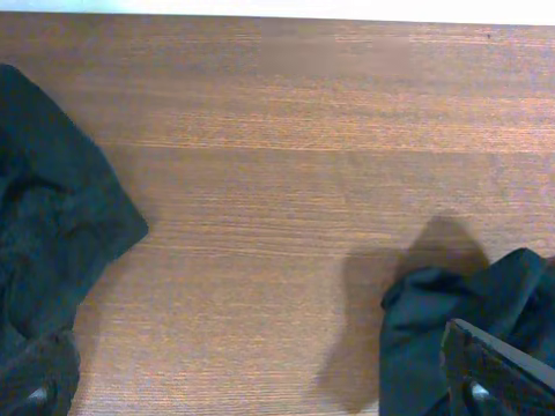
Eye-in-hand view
What distance is point (439, 237) from the camera at in centimeters? 36.3cm
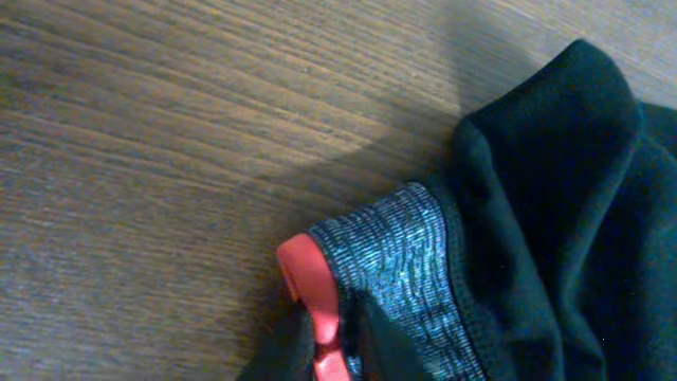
What distance is point (204, 158) from the camera at in centimeters? 9.9cm
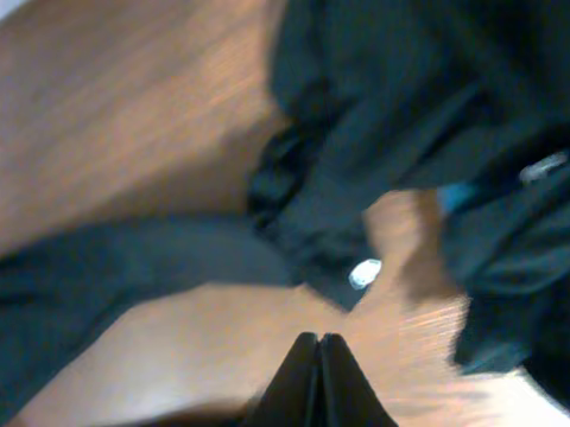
What distance is point (517, 378) from the camera at in centimeters? 25.3cm
